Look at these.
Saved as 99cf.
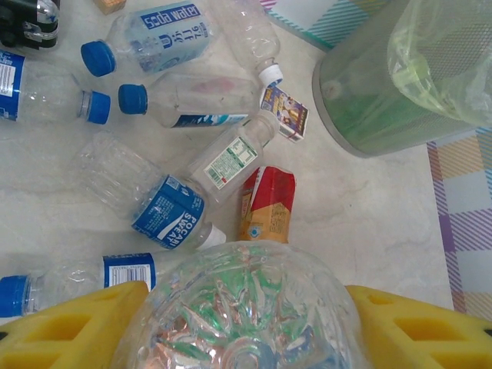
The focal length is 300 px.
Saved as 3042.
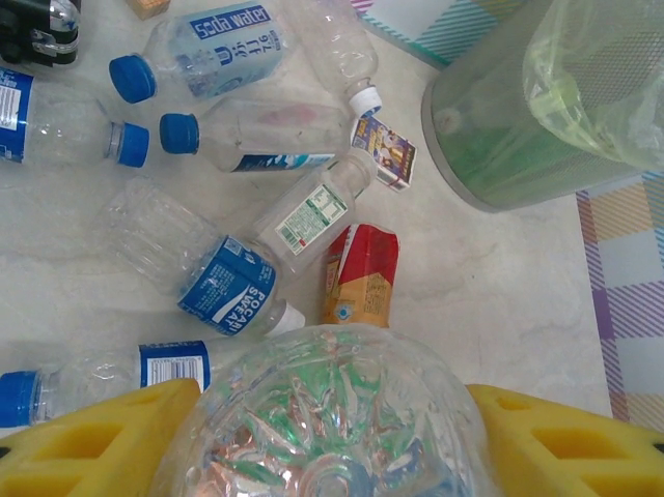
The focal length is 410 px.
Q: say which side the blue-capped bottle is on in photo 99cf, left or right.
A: Left
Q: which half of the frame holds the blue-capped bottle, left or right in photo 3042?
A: Left
